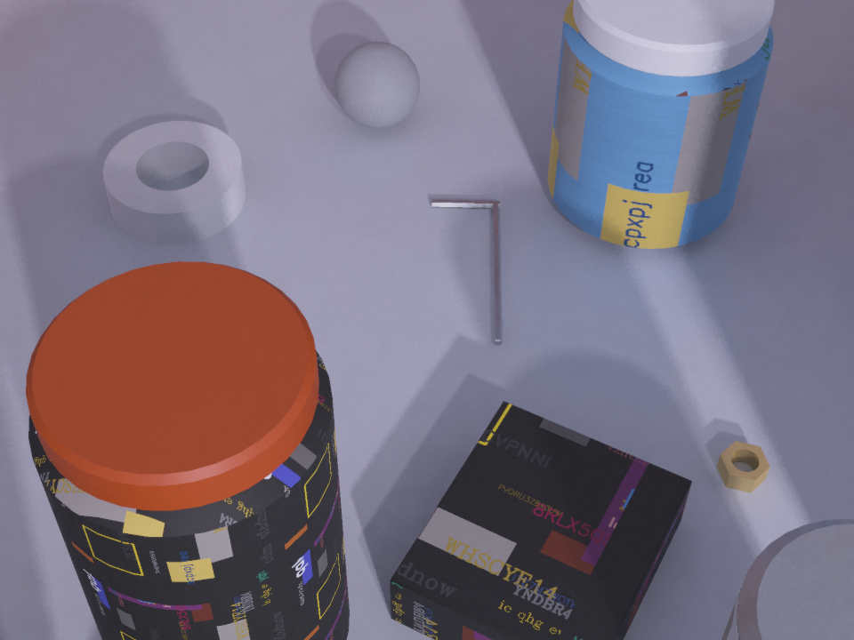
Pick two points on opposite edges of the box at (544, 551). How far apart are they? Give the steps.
Actual size ~ 7.6 cm
Opposite edges: (440, 501), (643, 599)
Size in the image = sqrt((643 - 440)**2 + (599 - 501)**2) = 225 px
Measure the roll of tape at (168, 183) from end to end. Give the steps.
Actual size ~ 5.9 cm
Opposite edges: (107, 194), (242, 171)
Size in the image = sqrt((242 - 107)**2 + (194 - 171)**2) = 137 px
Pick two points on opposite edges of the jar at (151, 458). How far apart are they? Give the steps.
Actual size ~ 7.9 cm
Opposite edges: (36, 468), (336, 444)
Size in the image = sqrt((336 - 36)**2 + (468 - 444)**2) = 301 px
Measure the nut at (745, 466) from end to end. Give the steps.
Actual size ~ 1.8 cm
Opposite edges: (719, 460), (767, 472)
Size in the image = sqrt((767 - 719)**2 + (472 - 460)**2) = 49 px
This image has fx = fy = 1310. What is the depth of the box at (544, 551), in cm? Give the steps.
Distance from the camera = focal length * actual size / size in the image = 1310 * 7.6 / 225 = 44.2 cm
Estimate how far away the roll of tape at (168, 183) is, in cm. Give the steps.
Distance from the camera = focal length * actual size / size in the image = 1310 * 5.9 / 137 = 56.4 cm
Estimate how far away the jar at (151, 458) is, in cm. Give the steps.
Distance from the camera = focal length * actual size / size in the image = 1310 * 7.9 / 301 = 34.4 cm
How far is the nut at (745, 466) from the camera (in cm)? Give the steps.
Distance from the camera = focal length * actual size / size in the image = 1310 * 1.8 / 49 = 48.1 cm
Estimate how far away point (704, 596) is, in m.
0.46
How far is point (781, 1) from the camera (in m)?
0.69
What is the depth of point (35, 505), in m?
0.48
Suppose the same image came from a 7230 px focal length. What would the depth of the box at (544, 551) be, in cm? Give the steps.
Distance from the camera = focal length * actual size / size in the image = 7230 * 7.6 / 225 = 244.2 cm
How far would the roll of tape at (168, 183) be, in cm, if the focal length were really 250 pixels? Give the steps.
Distance from the camera = focal length * actual size / size in the image = 250 * 5.9 / 137 = 10.8 cm
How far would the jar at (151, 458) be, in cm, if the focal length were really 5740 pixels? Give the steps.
Distance from the camera = focal length * actual size / size in the image = 5740 * 7.9 / 301 = 150.7 cm
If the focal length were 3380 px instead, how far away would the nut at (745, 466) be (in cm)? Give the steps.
Distance from the camera = focal length * actual size / size in the image = 3380 * 1.8 / 49 = 124.2 cm
